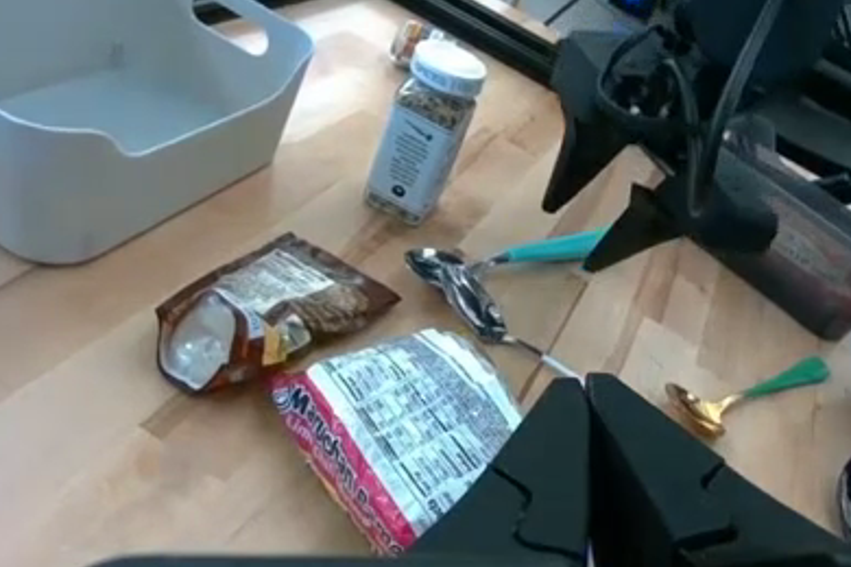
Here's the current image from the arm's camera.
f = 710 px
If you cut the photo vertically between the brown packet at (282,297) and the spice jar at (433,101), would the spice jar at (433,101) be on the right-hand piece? yes
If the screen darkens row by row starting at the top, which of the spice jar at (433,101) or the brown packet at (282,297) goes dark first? the spice jar
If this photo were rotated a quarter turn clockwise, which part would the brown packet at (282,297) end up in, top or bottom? top
